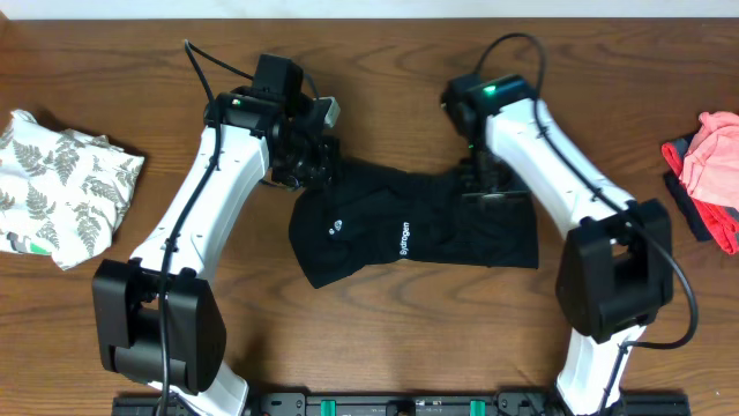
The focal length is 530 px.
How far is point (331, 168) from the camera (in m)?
0.707
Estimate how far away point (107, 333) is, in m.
0.449
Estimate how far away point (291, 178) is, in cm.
73.7
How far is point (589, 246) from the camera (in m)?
0.466
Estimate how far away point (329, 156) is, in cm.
71.3
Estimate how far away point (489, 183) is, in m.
0.748
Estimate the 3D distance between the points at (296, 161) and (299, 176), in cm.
3.9
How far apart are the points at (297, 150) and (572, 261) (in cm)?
35.7
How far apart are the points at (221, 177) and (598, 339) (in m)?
0.403
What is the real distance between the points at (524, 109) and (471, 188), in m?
0.203
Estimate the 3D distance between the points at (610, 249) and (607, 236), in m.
0.012
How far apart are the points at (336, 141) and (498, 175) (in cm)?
22.6
